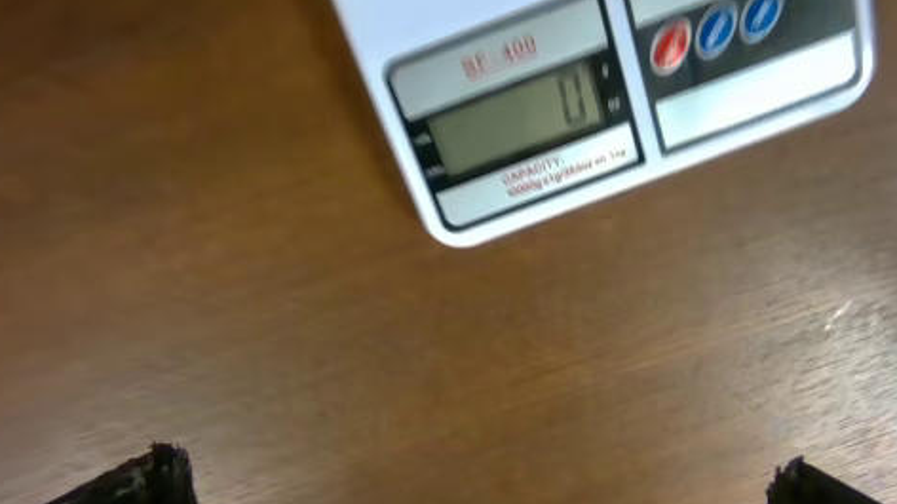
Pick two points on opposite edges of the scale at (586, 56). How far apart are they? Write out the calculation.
Physical size ≈ 15.7 cm
Edge pixels: (367, 88), (863, 88)
Size in pixels = 863 − 367 = 496 px
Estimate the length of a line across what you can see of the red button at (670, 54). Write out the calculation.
Physical size ≈ 1.5 cm
Edge pixels: (670, 21), (670, 73)
Size in pixels = 73 − 21 = 52 px
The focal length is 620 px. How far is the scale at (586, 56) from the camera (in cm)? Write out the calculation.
Depth = focal length × physical size ÷ size in pixels = 620 × 15.7 ÷ 496 = 19.6 cm
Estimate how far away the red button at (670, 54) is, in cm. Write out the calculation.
Depth = focal length × physical size ÷ size in pixels = 620 × 1.5 ÷ 52 = 17.9 cm
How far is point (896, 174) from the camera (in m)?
0.220
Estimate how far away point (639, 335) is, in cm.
23.1
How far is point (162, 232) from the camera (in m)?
0.211
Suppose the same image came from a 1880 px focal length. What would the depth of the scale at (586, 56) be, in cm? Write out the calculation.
Depth = focal length × physical size ÷ size in pixels = 1880 × 15.7 ÷ 496 = 59.5 cm
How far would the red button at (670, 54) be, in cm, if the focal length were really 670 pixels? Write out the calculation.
Depth = focal length × physical size ÷ size in pixels = 670 × 1.5 ÷ 52 = 19.3 cm
